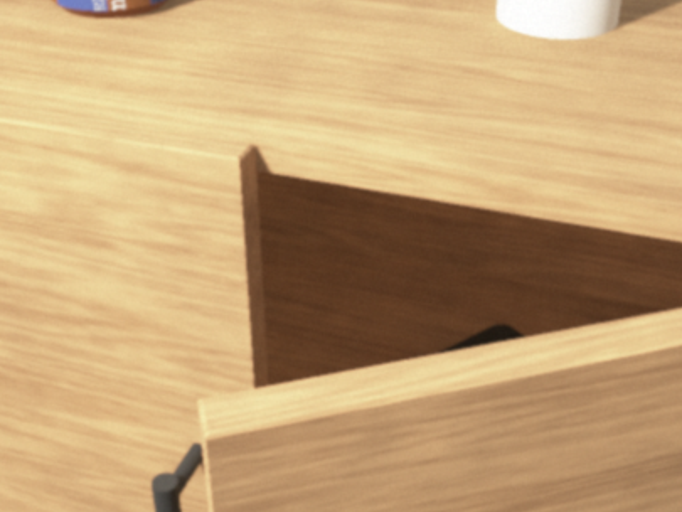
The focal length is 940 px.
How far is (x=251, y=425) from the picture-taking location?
8.81 inches

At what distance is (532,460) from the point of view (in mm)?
257

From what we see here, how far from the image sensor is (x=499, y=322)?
0.61m

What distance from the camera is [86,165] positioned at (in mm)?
362

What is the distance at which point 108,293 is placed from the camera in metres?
0.40

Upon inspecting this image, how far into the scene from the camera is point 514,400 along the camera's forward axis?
0.24 metres

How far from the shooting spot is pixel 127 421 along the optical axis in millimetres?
435
